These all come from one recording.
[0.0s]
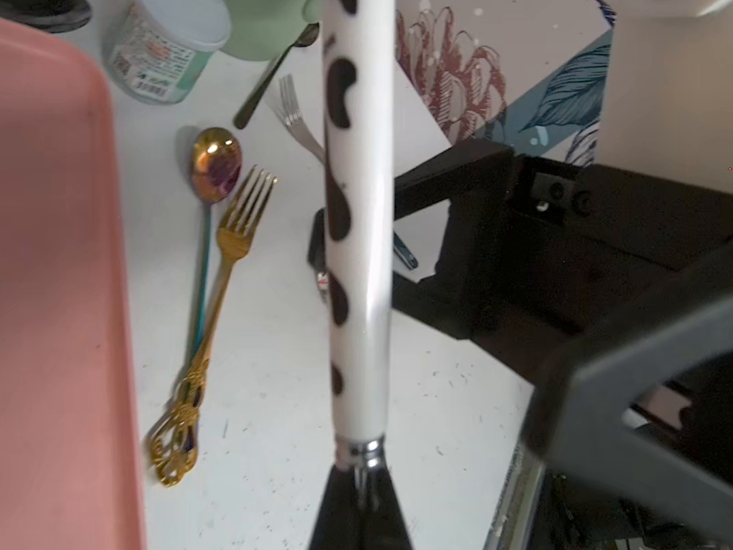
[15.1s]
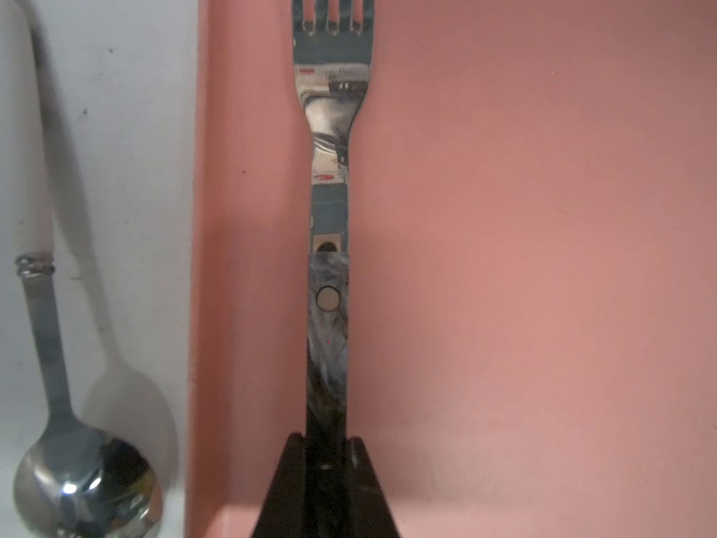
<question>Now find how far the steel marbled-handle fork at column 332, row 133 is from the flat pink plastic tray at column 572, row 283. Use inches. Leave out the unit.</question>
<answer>3.5</answer>
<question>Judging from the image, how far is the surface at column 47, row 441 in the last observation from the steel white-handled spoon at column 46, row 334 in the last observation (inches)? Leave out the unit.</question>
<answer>1.2</answer>
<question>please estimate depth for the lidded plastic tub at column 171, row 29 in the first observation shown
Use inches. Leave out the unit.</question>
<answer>11.3</answer>
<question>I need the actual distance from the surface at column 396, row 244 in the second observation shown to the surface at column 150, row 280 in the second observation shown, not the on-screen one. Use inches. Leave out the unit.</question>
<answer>3.3</answer>
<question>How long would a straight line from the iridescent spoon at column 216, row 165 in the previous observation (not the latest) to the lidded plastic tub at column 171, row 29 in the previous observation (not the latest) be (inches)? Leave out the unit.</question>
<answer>3.5</answer>
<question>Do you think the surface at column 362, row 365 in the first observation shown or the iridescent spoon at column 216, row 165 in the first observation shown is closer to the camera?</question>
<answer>surface at column 362, row 365 in the first observation shown</answer>
